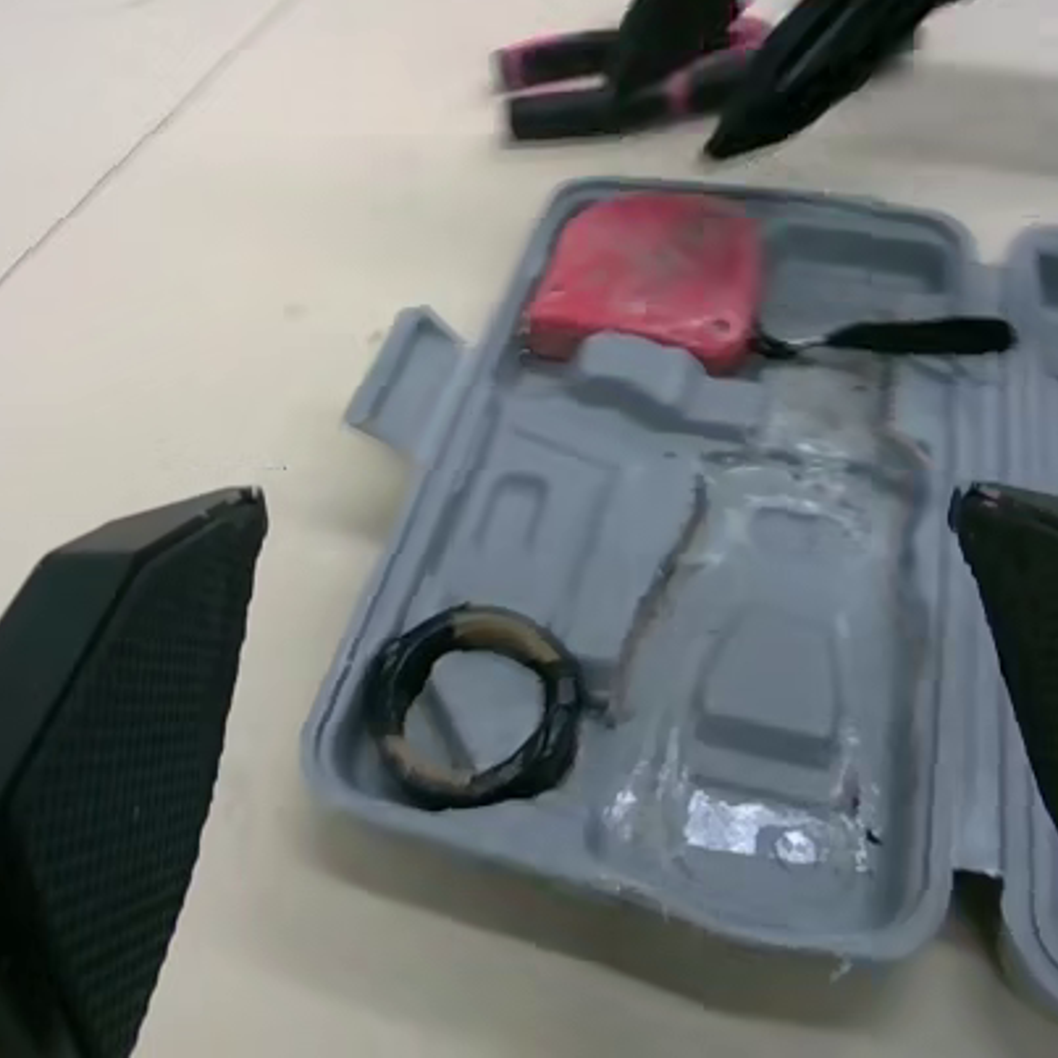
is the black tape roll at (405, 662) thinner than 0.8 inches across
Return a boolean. false
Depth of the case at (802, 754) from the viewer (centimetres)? 19.8 centimetres
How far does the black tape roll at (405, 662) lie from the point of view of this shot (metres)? 0.212 metres
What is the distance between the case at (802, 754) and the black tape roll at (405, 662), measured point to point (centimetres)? 8.1 centimetres
